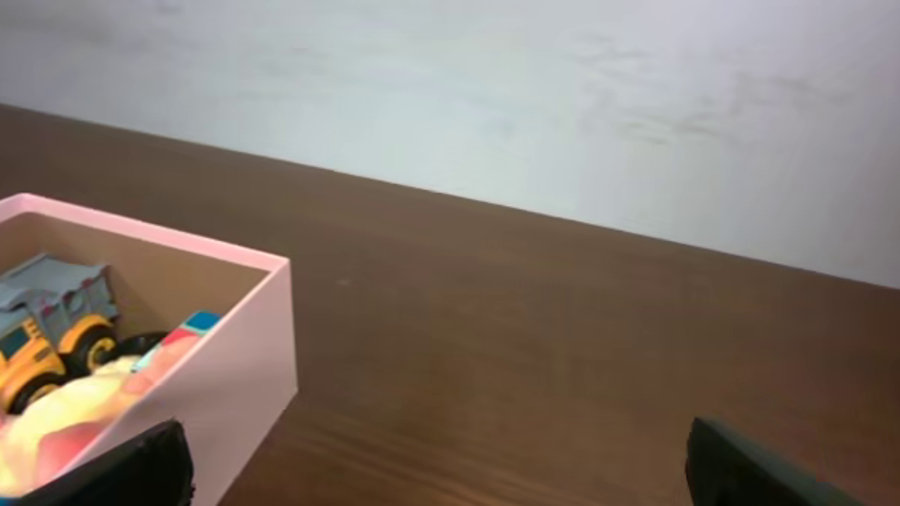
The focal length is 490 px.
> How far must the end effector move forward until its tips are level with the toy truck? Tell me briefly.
16 cm or so.
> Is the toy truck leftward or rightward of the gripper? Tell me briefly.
Left, judging by the image.
